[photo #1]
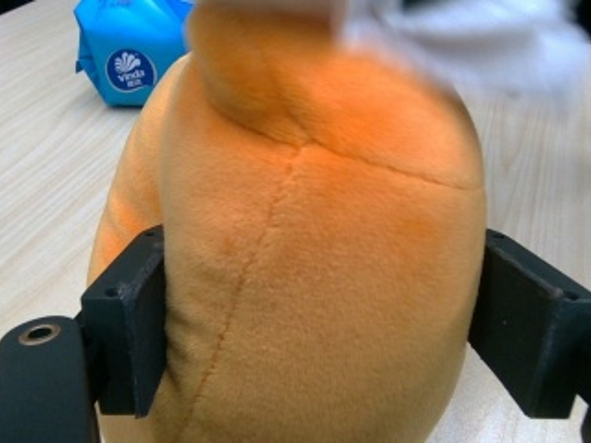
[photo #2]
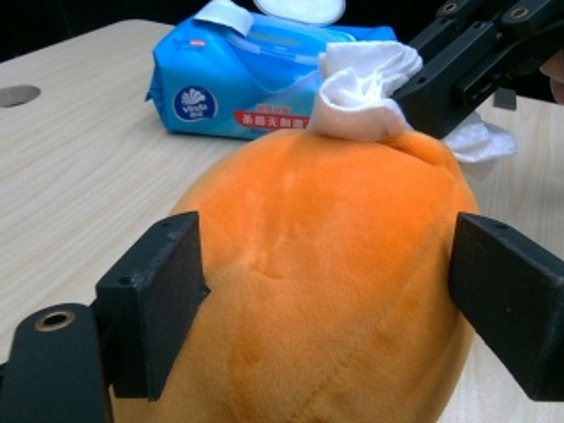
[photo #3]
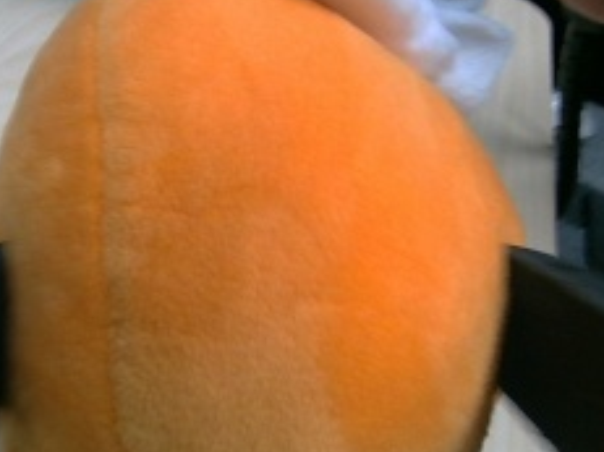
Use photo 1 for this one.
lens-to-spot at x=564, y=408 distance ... 71mm
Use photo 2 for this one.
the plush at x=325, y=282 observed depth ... 85mm
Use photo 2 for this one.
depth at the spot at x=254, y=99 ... 284mm
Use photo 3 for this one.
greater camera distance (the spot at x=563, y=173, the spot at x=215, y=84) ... The spot at x=563, y=173
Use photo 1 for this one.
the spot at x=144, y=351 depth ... 67mm
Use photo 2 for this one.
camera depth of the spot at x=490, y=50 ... 121mm
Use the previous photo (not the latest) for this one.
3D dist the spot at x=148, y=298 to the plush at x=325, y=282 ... 38mm
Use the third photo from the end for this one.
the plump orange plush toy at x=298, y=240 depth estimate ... 60mm
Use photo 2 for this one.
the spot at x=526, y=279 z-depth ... 69mm
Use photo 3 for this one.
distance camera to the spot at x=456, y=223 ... 86mm
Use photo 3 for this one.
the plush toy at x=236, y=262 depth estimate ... 68mm
